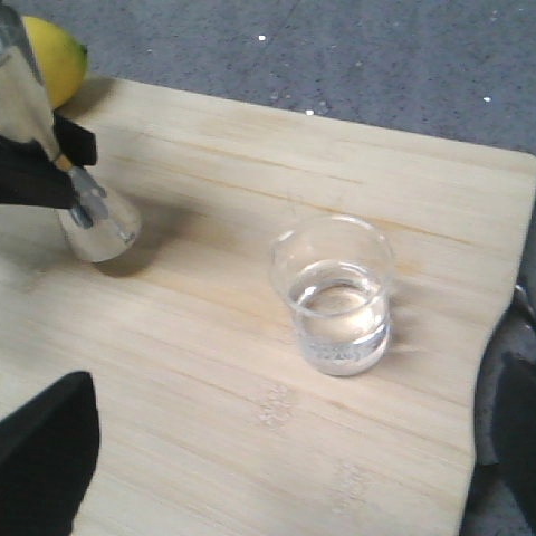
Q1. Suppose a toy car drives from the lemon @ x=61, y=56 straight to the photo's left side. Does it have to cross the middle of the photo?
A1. No

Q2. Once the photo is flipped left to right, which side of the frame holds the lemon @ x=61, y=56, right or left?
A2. Right

